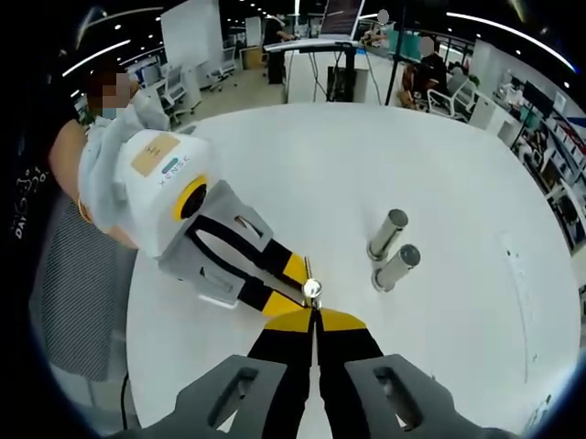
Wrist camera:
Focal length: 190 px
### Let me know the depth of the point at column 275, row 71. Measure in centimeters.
approx. 271.5 centimeters

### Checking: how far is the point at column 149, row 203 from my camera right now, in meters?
approx. 0.064 meters

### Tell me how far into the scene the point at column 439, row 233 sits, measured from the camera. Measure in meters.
approx. 0.219 meters

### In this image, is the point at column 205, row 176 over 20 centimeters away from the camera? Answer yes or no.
no

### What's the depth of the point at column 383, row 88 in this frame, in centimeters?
approx. 149.4 centimeters

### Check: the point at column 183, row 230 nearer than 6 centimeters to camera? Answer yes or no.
no

